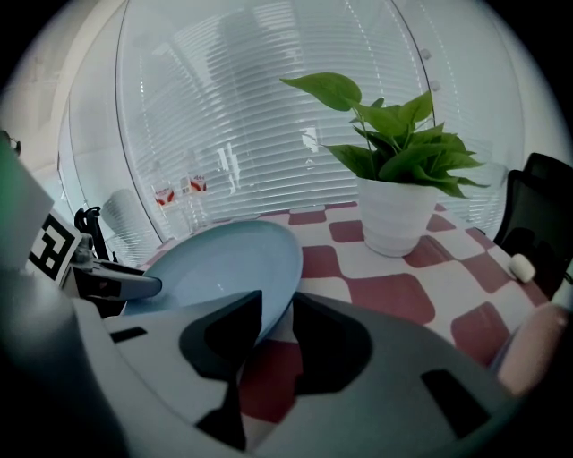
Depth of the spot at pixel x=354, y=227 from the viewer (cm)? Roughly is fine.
Approximately 22 cm.

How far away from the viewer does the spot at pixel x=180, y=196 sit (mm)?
Approximately 305 mm.

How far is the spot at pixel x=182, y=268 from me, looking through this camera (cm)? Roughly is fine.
Approximately 18 cm.

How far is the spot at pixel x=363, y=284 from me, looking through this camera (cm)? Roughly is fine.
Approximately 13 cm.

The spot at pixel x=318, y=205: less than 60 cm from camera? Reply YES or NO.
YES.

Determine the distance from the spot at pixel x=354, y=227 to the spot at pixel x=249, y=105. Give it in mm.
Approximately 382 mm.

